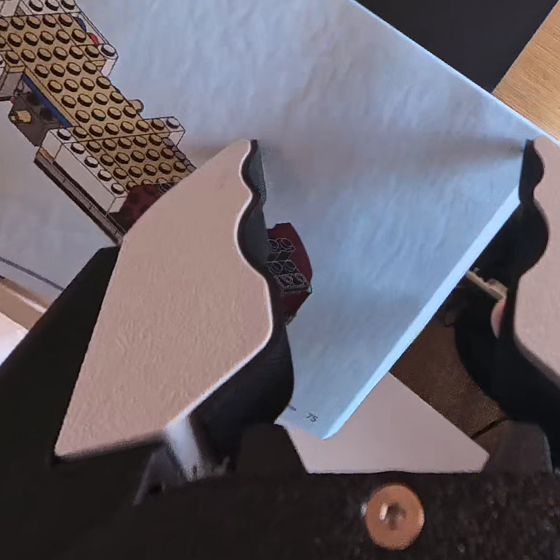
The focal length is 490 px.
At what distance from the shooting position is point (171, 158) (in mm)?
148

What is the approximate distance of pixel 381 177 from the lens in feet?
0.433

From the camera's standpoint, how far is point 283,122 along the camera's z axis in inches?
5.29

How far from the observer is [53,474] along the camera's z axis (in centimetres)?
7.1

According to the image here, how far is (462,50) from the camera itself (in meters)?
0.113
